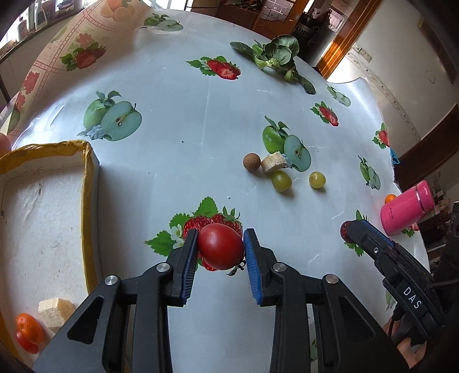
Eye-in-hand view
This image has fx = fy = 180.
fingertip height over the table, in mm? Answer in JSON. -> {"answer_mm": 48}
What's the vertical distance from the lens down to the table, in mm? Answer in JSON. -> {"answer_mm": 178}
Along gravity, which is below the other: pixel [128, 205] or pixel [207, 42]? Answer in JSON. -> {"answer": "pixel [128, 205]"}
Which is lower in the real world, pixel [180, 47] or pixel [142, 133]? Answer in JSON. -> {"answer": "pixel [142, 133]"}
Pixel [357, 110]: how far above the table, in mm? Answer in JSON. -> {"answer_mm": 17}
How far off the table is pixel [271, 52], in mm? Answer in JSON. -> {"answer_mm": 32}
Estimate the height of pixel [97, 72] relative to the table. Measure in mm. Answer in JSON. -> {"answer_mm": 15}
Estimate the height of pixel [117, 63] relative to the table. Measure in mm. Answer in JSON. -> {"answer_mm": 18}
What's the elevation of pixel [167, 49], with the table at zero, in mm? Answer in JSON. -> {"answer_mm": 24}
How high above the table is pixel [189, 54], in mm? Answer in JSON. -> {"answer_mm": 21}
